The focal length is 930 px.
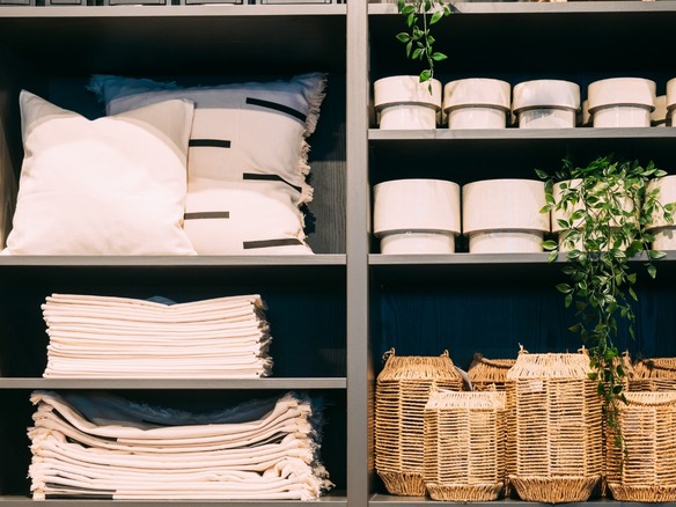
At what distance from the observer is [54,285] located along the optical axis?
91.5 inches

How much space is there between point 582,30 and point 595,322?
69cm

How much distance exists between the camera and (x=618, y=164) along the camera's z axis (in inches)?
81.4

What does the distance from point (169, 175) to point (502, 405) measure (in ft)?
2.90

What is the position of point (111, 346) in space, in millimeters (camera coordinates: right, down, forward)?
(-496, 204, 2022)

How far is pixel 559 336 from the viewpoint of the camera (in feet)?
7.67

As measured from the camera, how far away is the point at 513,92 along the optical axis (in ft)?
6.88

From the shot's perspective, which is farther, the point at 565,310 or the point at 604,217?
the point at 565,310

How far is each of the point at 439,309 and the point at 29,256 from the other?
999mm

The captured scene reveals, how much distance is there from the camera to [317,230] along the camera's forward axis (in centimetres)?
239

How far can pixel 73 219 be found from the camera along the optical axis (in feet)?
6.53

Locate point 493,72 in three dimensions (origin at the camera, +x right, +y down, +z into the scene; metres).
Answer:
(0.40, -0.46, 2.38)

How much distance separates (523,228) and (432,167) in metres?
0.38

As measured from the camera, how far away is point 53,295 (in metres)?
2.04

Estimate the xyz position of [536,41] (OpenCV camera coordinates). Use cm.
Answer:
(46, -49, 215)

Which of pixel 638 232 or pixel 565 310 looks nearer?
pixel 638 232

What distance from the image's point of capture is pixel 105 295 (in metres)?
2.42

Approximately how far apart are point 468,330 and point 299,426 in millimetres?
561

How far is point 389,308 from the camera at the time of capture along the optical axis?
2356 mm

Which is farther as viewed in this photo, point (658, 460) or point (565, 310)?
point (565, 310)

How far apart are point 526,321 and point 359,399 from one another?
0.60 metres
